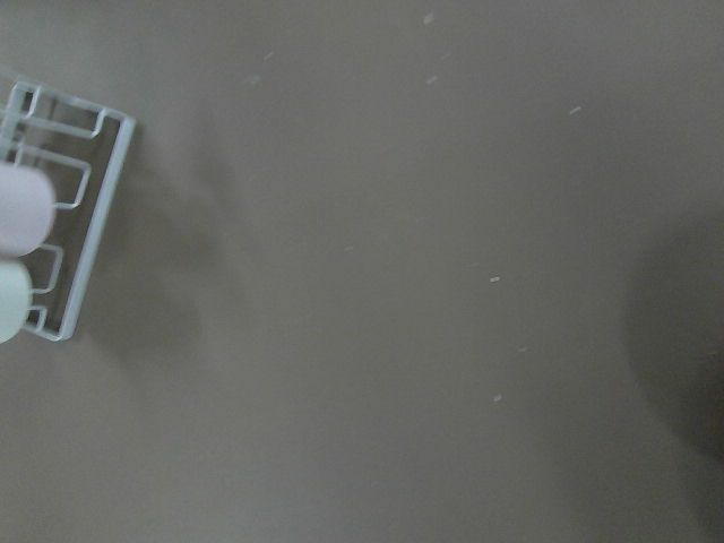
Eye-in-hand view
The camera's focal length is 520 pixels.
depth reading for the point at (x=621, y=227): 41 cm
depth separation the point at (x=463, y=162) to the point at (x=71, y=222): 7 cm
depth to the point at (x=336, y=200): 46 cm
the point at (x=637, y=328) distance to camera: 41 cm
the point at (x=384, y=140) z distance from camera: 45 cm
